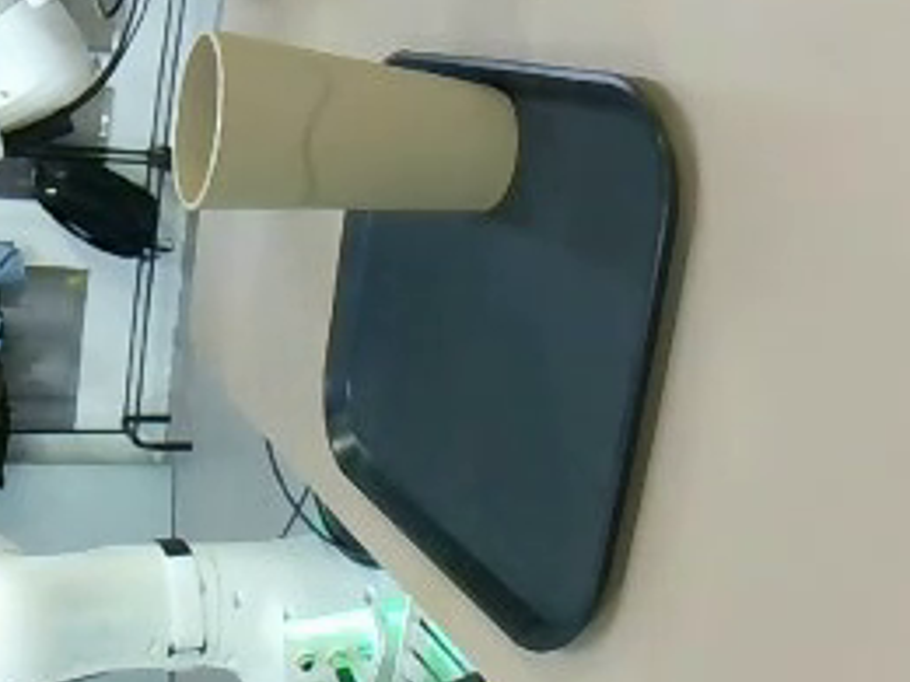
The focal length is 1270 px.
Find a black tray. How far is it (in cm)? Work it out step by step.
Pixel: (491, 347)
Edge pixels: (459, 585), (532, 69)
Size in pixels = √((532 - 459)² + (585 - 69)²) = 521 px
True size ≈ 26.4 cm
Depth = focal length × true size / size in pixels = 1270 × 26.4 / 521 = 64.4 cm
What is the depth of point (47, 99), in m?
1.127
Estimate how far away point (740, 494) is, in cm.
46.6
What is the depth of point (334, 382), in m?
0.818
